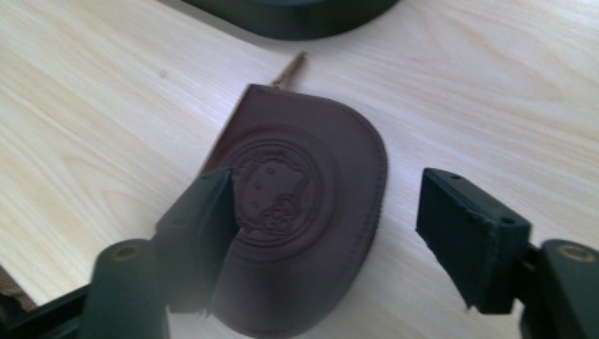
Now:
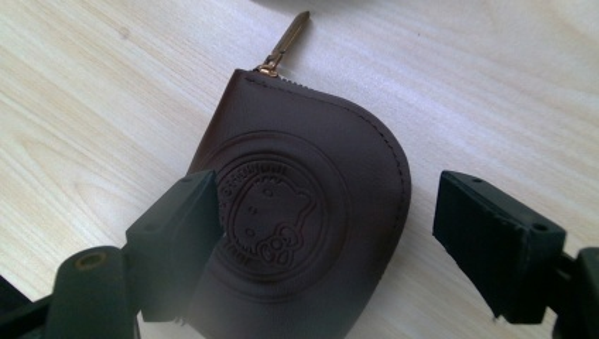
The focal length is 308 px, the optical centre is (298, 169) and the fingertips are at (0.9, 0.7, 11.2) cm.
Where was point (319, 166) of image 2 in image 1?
[313, 148]
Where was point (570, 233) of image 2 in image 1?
[535, 227]
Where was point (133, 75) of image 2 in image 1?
[166, 103]
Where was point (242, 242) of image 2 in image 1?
[247, 213]
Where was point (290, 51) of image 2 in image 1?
[290, 79]
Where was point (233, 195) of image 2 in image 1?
[241, 175]
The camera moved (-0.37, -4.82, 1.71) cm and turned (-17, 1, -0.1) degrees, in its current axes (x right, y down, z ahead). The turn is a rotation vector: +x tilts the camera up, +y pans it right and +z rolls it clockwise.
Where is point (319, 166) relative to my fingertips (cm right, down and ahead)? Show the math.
Same point in image 1: (313, 148)
Lens distortion: small
Without the rotation = (313, 148) rotated by (17, -1, 0.1) degrees = (309, 51)
Shift in y = 51 - 166 = -115 px
Pixels from centre = 51 - 169 = -118 px
Depth = (focal length · move down - pixels from centre · move ahead) / shift = (308 · (-4.82) - (-118) · 1.71) / (-115) = (-1484.56 - (-201.78)) / (-115) = -1282.78 / (-115) = 11.2 cm
Right of the camera = (x - centre x) · depth / focal length = (319 - 298) · 11.2 / 308 = 0.8 cm
Down from the camera = (y - centre y) · depth / focal length = (166 - 169) · 11.2 / 308 = -0.1 cm
From the fingertips = (right, down, depth) - fingertips = (0.8, -0.1, 11.2) - (0.9, 0.7, 11.2) = (-0.1, -0.8, 0.0) cm
Between the fingers? yes
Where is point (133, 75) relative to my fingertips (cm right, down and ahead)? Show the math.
Same point in image 1: (166, 103)
Lens distortion: small
Without the rotation = (166, 103) rotated by (17, -1, 0.1) degrees = (143, -4)
Shift in y = -4 - 75 = -79 px
Pixels from centre = -4 - 169 = -173 px
Depth = (focal length · move down - pixels from centre · move ahead) / shift = (308 · (-4.82) - (-173) · 1.71) / (-79) = (-1484.56 - (-295.83)) / (-79) = -1188.73 / (-79) = 15.0 cm
Right of the camera = (x - centre x) · depth / focal length = (133 - 298) · 15.0 / 308 = -8.0 cm
Down from the camera = (y - centre y) · depth / focal length = (75 - 169) · 15.0 / 308 = -4.6 cm
From the fingertips = (right, down, depth) - fingertips = (-8.0, -4.6, 15.0) - (0.9, 0.7, 11.2) = (-8.9, -5.3, 3.8) cm
Between the fingers? no
